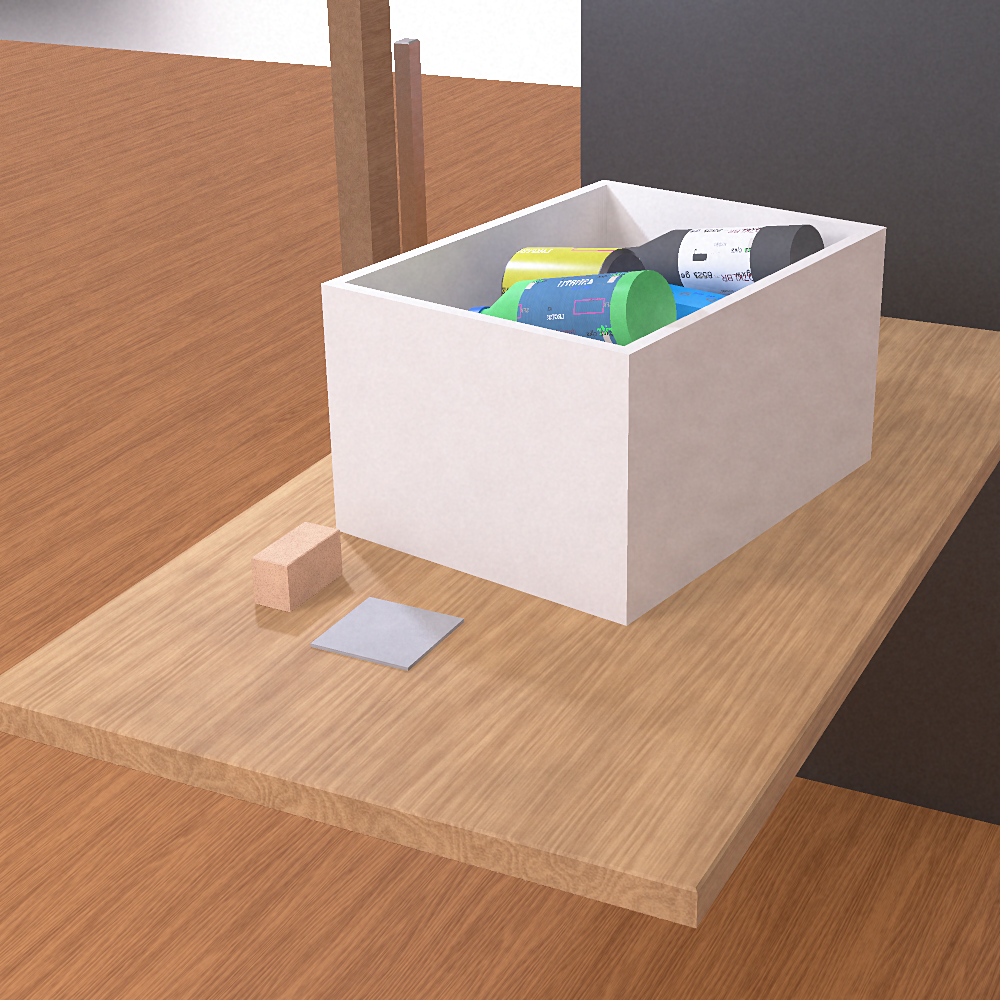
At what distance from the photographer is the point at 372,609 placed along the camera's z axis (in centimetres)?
143.9

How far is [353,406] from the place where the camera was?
151.7 centimetres

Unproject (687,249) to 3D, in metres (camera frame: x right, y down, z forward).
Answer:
(0.167, -0.223, 1.641)

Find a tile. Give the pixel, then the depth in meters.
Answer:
(388, 633), 1.403 meters

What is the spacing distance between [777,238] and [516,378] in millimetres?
323

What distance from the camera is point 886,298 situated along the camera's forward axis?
2061mm

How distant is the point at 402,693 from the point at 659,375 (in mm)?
300

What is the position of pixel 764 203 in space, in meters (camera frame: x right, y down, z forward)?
(0.299, -0.335, 2.085)

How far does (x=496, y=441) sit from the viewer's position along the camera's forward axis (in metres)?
1.432

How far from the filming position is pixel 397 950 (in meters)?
2.052

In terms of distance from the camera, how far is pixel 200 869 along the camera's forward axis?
7.216ft

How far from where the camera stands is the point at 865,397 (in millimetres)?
1659

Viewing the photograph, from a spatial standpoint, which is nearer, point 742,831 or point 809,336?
point 742,831

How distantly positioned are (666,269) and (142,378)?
2.273 meters

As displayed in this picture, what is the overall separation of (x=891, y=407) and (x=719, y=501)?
1.323ft

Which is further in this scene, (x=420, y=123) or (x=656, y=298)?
(x=420, y=123)

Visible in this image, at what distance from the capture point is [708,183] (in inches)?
82.92

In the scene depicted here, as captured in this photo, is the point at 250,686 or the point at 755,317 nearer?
the point at 250,686
